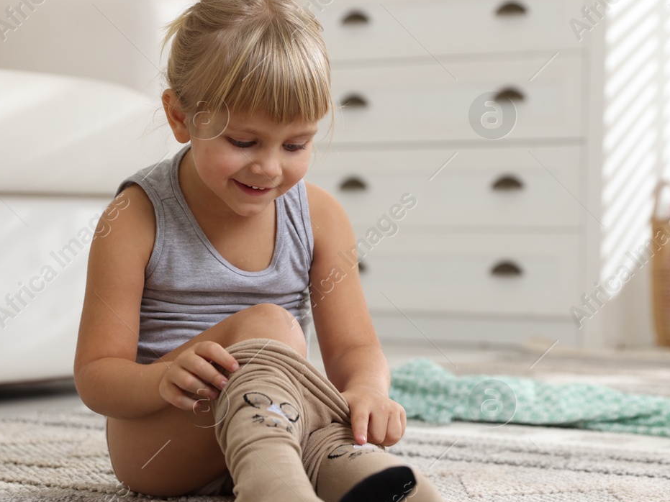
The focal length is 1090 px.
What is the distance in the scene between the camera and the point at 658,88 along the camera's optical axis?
2.47 metres

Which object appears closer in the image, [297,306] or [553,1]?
[297,306]

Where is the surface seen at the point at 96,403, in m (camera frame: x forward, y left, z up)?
(0.84, 0.18, -0.12)

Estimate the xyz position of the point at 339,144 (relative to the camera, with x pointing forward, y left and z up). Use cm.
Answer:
(252, -1, 25)

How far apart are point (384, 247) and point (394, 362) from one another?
0.51 metres

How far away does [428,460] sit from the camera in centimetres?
110

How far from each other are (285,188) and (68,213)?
780 millimetres

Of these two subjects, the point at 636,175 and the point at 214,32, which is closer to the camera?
the point at 214,32

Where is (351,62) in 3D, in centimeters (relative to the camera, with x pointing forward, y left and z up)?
(251, -4, 43)

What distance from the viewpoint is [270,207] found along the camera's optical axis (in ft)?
3.14

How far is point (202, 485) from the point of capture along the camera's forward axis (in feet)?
3.03

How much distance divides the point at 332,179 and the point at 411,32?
0.38 metres

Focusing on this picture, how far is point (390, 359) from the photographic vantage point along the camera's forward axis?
2.07 m

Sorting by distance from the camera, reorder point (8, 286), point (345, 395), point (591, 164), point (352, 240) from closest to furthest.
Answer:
point (345, 395), point (352, 240), point (8, 286), point (591, 164)

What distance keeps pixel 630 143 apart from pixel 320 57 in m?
1.62

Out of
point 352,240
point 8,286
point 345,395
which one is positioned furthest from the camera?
point 8,286

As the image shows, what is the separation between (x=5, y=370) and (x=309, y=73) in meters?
0.83

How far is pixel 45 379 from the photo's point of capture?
1.54 m

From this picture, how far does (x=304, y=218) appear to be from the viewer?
3.19ft

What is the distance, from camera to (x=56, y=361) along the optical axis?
1.54 metres

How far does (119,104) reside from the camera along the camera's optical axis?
5.24 feet

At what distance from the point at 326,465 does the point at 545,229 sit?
1.64 m
